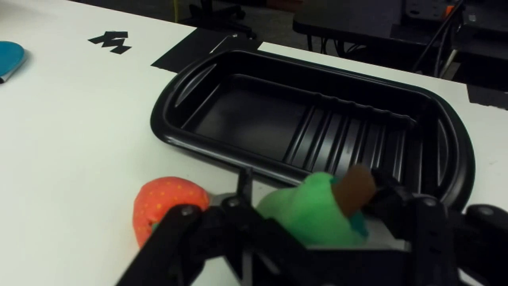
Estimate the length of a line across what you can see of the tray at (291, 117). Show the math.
Real size ≈ 25.1 cm
Edges: (162, 92), (474, 163)
Size in the image = √((474 - 162)² + (163 - 92)²) = 320 px
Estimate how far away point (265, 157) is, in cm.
20.4
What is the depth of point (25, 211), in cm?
21.2
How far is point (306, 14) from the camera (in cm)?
40.0
